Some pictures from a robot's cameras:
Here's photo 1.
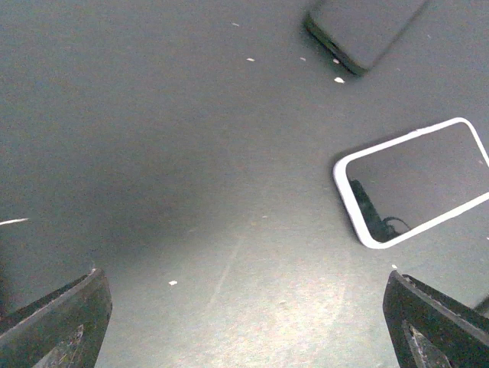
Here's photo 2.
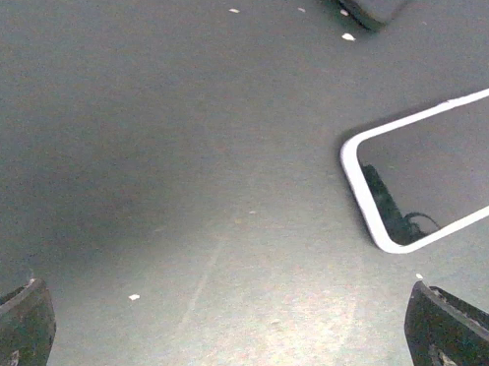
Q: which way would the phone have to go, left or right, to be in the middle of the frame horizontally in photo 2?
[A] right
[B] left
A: [B]
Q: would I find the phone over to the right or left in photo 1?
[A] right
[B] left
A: [A]
